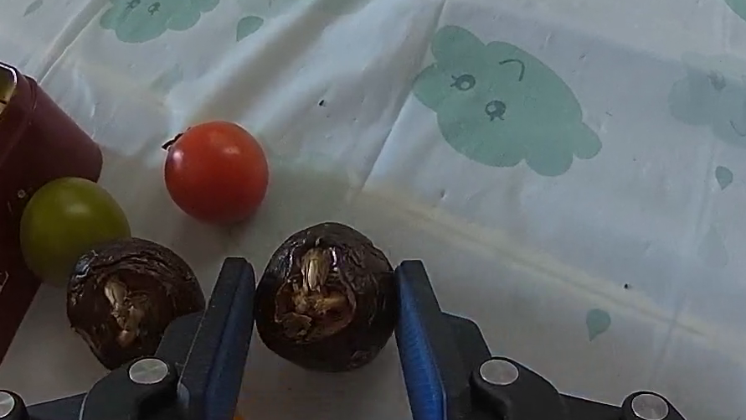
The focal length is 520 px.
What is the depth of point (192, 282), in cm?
13.4
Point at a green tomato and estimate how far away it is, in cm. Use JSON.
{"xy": [69, 216], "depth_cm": 13.7}
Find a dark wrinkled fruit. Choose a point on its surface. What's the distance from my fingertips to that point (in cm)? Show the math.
Where the fingertips would meet: pixel (324, 282), depth ≈ 12.9 cm
Dark wrinkled fruit: pixel (325, 307), depth ≈ 10.8 cm
Ahead = object depth − fingertip depth = 10.8 − 12.9 = -2.1 cm
Right of the fingertips ≈ 0.0 cm
Down from the fingertips ≈ 0.0 cm
Total distance = √(ahead² + right² + down²) = √((-2.1)² + 0.0² + 0.0²) = 2.1 cm
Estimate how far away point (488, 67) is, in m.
0.170
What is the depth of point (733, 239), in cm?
11.9
